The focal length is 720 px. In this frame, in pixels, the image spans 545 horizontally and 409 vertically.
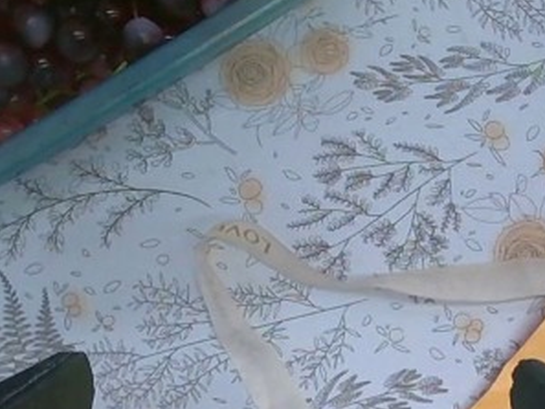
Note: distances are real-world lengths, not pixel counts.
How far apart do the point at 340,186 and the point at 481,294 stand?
97 mm

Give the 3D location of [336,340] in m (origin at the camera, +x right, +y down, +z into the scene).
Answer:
(0.035, 0.074, 0.386)

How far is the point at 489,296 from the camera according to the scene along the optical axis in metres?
0.384

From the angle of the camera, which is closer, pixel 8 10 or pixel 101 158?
pixel 8 10

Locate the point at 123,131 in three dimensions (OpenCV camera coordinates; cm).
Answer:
(-8.3, -4.0, 41.4)

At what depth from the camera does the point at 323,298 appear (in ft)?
1.281

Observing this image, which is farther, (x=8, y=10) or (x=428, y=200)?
(x=428, y=200)

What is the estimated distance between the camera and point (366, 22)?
415 mm

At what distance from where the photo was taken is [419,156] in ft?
1.312

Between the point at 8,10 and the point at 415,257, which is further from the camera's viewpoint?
the point at 415,257

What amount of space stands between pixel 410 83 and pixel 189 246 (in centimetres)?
15.2

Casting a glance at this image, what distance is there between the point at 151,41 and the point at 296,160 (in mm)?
105

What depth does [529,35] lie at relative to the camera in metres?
0.407

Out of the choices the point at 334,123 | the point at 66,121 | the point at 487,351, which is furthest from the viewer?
the point at 334,123

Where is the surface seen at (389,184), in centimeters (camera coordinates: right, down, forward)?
(6.5, -1.1, 39.8)

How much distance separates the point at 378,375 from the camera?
1.250 ft

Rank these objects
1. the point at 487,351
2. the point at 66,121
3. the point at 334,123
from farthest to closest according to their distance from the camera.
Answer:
the point at 334,123, the point at 487,351, the point at 66,121

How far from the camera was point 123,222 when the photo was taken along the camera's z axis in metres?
0.405

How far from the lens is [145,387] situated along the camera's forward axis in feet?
1.275

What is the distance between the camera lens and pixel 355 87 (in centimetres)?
40.9

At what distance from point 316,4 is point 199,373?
0.708 feet

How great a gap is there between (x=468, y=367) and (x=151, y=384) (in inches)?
6.82

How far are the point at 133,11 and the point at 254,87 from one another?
0.273 feet
